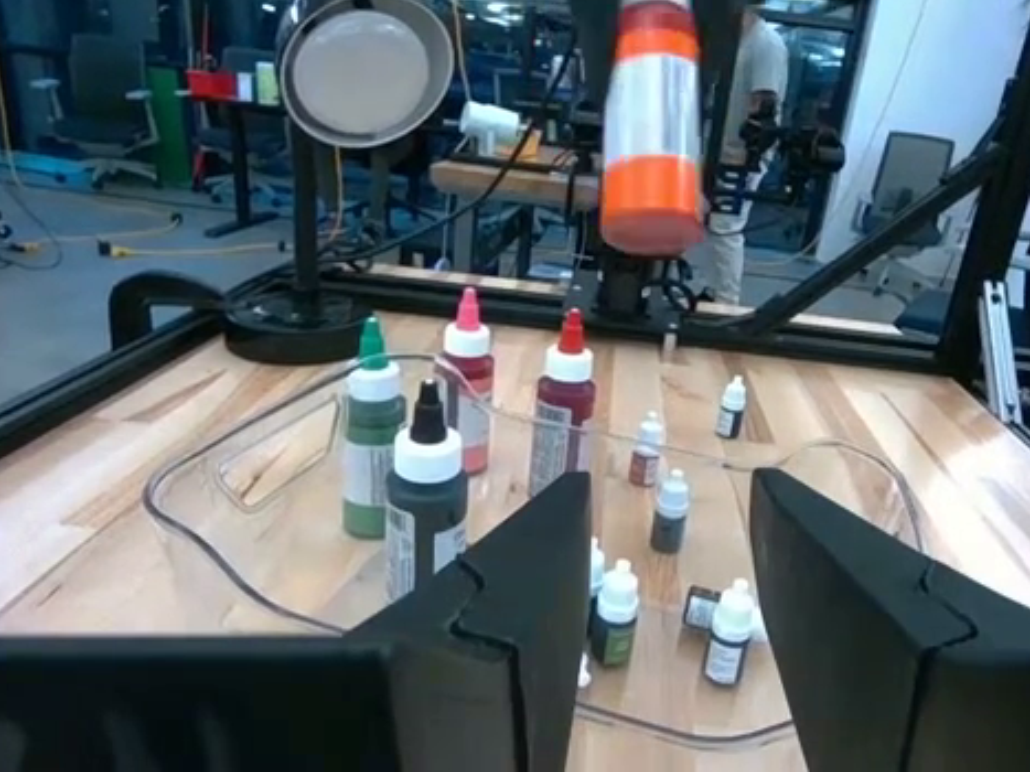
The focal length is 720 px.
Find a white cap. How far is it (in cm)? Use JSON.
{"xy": [618, 603], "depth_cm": 31.6}
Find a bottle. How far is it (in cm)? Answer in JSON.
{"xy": [426, 484], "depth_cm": 26.2}
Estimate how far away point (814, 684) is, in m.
0.08
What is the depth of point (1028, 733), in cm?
4.7
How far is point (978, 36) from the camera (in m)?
4.10
